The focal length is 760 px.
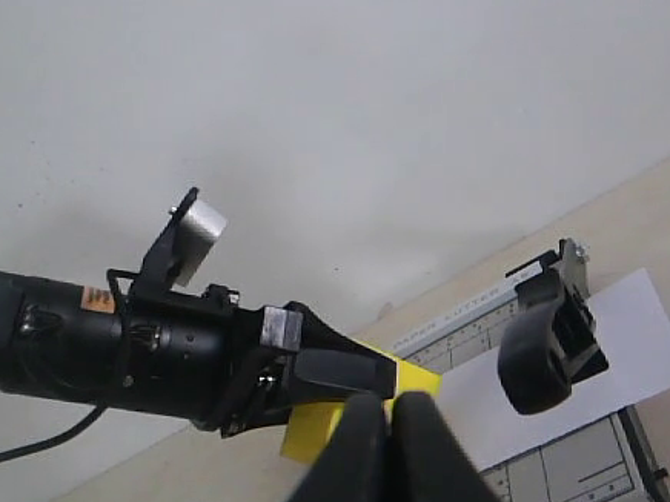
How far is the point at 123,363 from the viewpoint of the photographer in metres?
0.37

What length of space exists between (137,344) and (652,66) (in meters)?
0.45

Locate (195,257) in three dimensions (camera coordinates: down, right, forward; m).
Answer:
(0.003, -0.073, 0.409)

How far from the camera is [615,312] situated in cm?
41.2

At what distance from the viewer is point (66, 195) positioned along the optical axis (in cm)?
69.5

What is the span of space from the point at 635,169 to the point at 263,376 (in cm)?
39.8

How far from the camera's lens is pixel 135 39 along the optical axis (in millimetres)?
622

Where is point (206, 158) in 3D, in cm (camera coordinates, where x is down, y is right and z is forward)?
(-8.0, -11.0, 66.3)

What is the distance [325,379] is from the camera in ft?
1.25

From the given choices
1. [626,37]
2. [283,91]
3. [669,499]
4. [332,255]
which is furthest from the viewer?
[332,255]

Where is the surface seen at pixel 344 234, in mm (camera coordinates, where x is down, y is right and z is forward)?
(-15, 9, 682)

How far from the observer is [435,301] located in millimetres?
673

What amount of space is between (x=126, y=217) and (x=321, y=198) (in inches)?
7.00

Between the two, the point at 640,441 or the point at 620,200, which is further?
the point at 620,200

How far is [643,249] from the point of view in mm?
537

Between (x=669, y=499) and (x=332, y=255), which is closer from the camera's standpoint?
(x=669, y=499)

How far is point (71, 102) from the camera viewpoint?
654 mm

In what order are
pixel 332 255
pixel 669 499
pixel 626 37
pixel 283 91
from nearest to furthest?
pixel 669 499 → pixel 626 37 → pixel 283 91 → pixel 332 255

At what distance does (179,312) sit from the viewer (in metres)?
0.39

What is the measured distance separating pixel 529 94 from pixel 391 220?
16.1cm

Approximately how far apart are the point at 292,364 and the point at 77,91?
15.05 inches

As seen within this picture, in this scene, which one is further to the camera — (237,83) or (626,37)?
(237,83)

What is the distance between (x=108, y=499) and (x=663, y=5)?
68.5 cm
